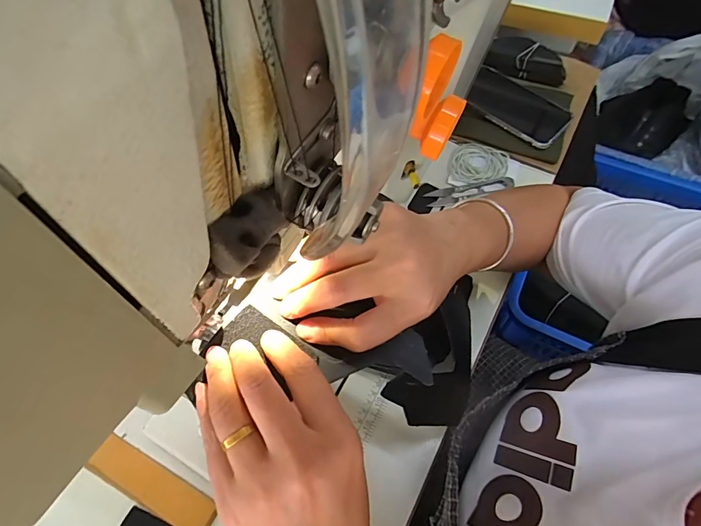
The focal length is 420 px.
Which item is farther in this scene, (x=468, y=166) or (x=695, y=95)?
(x=695, y=95)

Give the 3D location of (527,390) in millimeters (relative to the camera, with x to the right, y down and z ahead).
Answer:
(139, 100, 327)

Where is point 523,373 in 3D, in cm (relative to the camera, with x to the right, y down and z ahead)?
(24.6, 15.7, 59.2)

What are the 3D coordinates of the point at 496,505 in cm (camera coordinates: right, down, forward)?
(10.1, 16.7, 28.7)

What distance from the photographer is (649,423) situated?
241 mm

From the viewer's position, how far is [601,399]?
0.27 m

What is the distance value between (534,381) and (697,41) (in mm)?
1019

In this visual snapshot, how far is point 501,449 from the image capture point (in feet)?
1.02

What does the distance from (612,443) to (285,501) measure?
0.20 meters

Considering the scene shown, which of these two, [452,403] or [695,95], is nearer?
[452,403]

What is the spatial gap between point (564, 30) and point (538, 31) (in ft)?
0.16

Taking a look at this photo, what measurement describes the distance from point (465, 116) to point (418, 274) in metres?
0.42

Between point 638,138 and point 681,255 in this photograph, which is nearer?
point 681,255

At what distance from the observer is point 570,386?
11.67 inches

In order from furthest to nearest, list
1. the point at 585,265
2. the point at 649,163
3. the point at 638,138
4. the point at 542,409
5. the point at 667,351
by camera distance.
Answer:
the point at 638,138
the point at 649,163
the point at 585,265
the point at 542,409
the point at 667,351

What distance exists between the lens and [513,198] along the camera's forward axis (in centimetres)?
39.9

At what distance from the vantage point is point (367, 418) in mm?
413

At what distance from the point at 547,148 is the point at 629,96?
66.0 cm

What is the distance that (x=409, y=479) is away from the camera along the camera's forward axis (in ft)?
1.26

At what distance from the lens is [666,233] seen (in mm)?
308

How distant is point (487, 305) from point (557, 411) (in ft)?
0.61

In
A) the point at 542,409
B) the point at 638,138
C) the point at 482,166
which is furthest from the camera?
the point at 638,138

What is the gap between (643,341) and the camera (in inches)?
11.44
